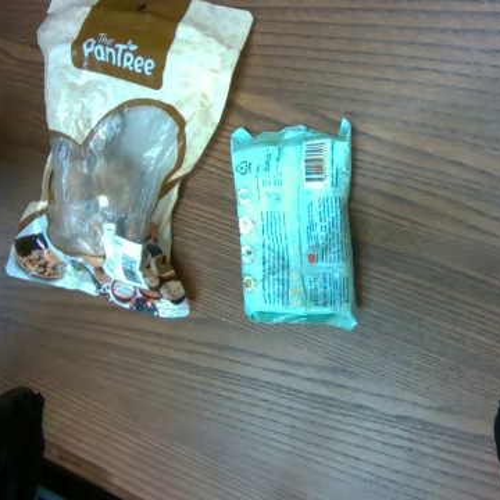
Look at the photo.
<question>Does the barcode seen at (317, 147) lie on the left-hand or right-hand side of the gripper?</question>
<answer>right</answer>
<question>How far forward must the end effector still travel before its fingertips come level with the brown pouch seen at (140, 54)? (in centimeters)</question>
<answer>around 24.0 centimeters</answer>
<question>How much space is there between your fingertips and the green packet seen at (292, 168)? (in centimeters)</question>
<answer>around 19.6 centimeters</answer>
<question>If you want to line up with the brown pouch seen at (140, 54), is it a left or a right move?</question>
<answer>left</answer>
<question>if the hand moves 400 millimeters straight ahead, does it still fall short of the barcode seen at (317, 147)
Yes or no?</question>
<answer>no</answer>
